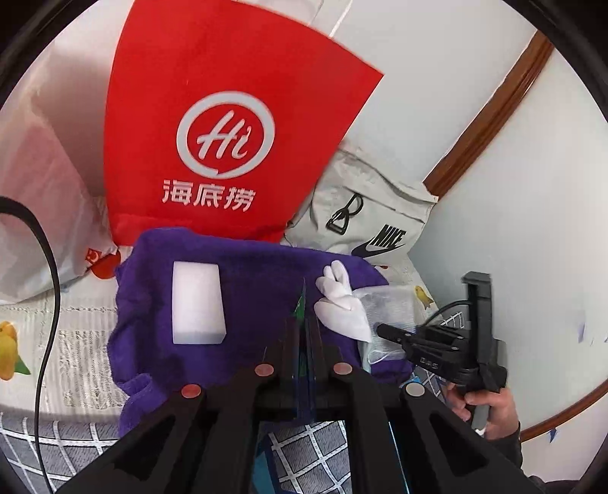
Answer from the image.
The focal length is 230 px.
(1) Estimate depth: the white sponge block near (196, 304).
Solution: Roughly 20.1 cm.
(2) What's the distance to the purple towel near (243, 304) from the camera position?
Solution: The purple towel near (243, 304) sits about 26.1 cm away.
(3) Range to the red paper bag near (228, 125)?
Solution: Around 16.0 cm.
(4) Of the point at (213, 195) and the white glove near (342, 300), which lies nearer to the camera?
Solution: The point at (213, 195) is closer.
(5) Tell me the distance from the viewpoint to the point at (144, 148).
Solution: Maybe 14.6 cm.
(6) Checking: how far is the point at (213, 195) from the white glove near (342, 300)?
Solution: 18.6 cm
